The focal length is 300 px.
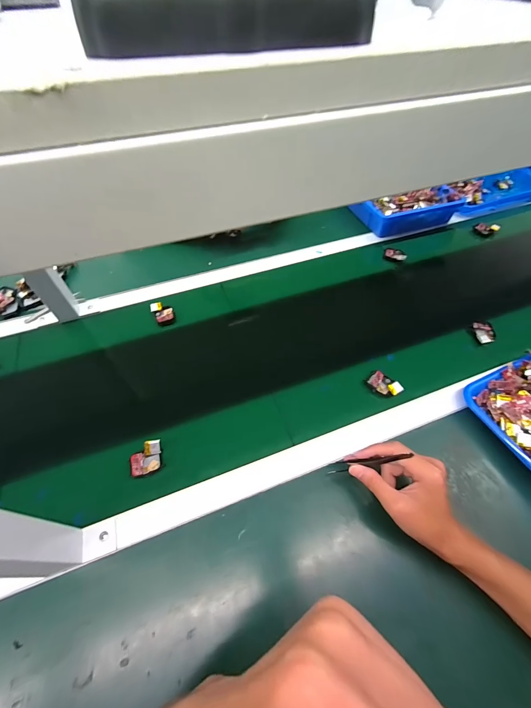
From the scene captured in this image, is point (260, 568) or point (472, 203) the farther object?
point (472, 203)

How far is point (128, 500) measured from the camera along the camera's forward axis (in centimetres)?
40.0

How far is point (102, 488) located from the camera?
0.406 m

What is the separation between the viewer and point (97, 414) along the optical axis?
71.4 centimetres

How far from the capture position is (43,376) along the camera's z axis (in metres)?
0.603

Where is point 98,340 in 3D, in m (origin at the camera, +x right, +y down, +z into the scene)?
(-0.372, -0.031, 0.663)

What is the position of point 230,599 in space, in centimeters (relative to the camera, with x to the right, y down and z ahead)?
(-4.0, 28.1, 34.1)

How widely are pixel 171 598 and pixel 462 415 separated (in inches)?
18.23

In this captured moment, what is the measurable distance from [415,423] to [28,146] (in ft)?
1.714

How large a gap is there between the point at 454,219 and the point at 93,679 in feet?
3.522

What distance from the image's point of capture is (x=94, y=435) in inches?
28.31

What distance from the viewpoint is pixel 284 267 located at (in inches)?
27.31

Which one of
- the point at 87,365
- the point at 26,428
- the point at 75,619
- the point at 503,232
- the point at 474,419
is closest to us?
the point at 75,619

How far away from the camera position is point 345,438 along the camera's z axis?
1.671ft

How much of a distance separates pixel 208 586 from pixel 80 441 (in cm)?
49.9

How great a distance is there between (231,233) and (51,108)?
0.705 metres

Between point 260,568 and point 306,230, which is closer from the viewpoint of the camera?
point 260,568

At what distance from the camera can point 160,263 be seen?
716 millimetres

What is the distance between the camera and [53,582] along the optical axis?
34.5cm

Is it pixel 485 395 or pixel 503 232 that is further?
pixel 503 232

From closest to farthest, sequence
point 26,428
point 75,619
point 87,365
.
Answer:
point 75,619, point 26,428, point 87,365

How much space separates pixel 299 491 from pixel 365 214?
67.9 centimetres

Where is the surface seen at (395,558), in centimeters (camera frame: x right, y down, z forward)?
(15.6, 24.5, 35.6)
